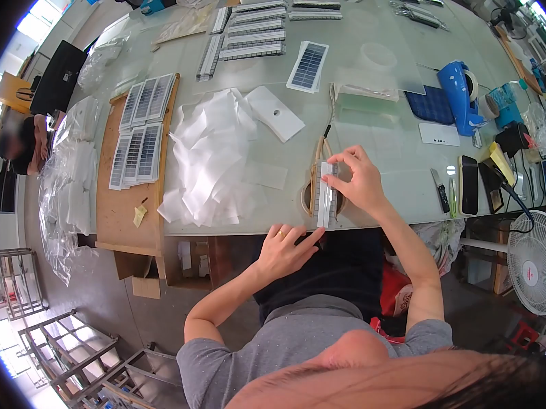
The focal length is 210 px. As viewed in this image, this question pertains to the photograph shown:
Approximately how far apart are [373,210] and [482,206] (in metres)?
0.42

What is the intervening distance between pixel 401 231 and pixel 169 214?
48.1cm

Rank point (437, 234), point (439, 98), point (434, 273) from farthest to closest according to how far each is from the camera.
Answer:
1. point (437, 234)
2. point (439, 98)
3. point (434, 273)

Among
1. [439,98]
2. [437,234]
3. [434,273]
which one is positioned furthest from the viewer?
[437,234]

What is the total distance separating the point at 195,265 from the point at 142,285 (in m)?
0.40

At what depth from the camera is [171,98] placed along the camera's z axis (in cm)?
46.7

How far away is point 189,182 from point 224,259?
0.74 m

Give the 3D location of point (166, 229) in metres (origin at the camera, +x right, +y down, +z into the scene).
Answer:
(-0.262, 0.059, 0.466)

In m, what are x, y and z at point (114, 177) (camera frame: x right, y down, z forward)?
(-0.421, -0.072, 0.436)

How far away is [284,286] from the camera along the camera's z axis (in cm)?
49.1

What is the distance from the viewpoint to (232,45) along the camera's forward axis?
0.37 metres

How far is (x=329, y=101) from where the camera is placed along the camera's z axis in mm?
438

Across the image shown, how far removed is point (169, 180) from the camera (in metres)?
0.47

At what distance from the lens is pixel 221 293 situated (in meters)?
0.39

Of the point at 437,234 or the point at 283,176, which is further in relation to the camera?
the point at 437,234

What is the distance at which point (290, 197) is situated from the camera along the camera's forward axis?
1.431 ft

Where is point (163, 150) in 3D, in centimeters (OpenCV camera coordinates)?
(-27.3, -13.2, 45.9)

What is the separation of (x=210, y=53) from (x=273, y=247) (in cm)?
45.3

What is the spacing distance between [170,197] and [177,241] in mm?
697

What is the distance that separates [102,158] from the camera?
495 mm

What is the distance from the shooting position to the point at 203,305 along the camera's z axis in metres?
0.38

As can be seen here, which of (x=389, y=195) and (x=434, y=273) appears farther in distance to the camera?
(x=389, y=195)
